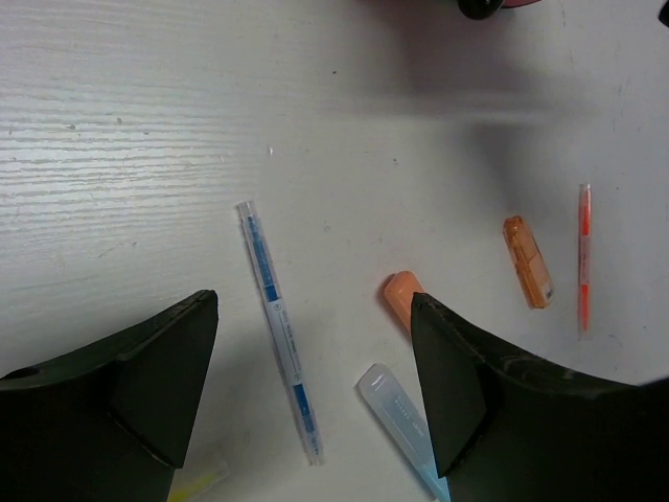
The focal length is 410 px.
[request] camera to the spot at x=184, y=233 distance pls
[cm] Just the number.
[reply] 19.6
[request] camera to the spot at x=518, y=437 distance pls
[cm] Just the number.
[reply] 6.5
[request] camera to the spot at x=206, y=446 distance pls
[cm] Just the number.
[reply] 20.2
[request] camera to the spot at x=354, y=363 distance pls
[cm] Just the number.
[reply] 25.1
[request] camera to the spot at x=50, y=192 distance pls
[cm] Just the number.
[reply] 16.7
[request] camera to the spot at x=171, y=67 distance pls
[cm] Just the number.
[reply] 19.3
